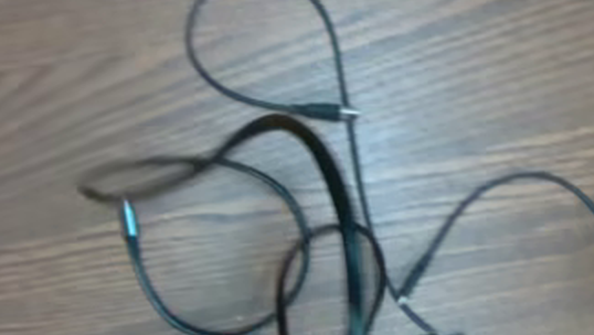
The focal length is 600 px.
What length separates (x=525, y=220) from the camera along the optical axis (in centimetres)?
43.2

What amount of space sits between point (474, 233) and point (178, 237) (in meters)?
0.216

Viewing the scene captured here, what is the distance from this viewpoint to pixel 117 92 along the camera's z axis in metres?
0.443

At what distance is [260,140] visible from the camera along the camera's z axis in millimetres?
439

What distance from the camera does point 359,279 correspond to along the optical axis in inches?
17.03

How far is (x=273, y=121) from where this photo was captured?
44.0 centimetres

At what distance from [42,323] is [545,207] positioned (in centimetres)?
37.1

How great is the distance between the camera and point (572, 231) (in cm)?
43.1

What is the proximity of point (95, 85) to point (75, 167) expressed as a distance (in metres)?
0.060

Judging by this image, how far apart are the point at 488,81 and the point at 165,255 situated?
27.0 cm

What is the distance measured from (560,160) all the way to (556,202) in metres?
0.032

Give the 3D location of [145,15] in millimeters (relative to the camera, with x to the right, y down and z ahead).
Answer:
(-108, -110, 445)

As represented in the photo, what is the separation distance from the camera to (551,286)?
0.429 m

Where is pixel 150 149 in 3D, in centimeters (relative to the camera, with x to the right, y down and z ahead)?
(-10.2, -1.3, 44.0)

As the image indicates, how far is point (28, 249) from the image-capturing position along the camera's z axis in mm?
438

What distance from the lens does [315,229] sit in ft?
1.427

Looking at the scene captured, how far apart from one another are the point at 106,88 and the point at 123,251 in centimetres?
11.6

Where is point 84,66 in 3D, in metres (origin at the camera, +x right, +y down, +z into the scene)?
(-0.149, -0.072, 0.444)
